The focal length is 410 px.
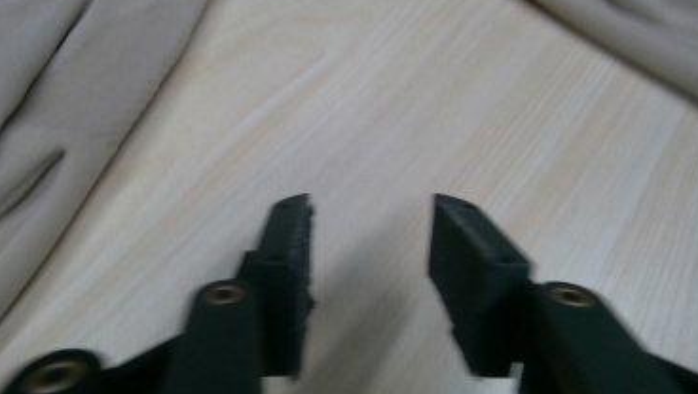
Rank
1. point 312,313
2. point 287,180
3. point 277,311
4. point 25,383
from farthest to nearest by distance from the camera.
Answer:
point 287,180 → point 312,313 → point 277,311 → point 25,383

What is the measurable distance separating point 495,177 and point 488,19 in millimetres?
83

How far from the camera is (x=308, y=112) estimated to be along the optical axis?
155 millimetres

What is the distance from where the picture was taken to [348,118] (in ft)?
0.509

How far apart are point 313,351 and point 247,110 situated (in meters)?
0.089

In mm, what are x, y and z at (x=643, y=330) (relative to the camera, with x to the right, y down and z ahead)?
(89, 40, 126)

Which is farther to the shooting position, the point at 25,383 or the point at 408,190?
the point at 408,190

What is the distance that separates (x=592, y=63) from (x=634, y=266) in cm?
9.1

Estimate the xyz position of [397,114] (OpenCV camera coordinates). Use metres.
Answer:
(0.018, -0.031, 0.158)

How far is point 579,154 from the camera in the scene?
155 millimetres

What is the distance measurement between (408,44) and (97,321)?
0.153 m

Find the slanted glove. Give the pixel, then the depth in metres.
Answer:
(18, 118), 0.130 metres

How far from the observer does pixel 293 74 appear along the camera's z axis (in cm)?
16.3

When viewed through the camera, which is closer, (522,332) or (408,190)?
(522,332)

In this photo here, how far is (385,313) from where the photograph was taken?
0.123 meters

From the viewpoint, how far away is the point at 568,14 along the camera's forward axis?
0.184 metres

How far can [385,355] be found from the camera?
0.117m

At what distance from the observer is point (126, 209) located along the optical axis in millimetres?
132
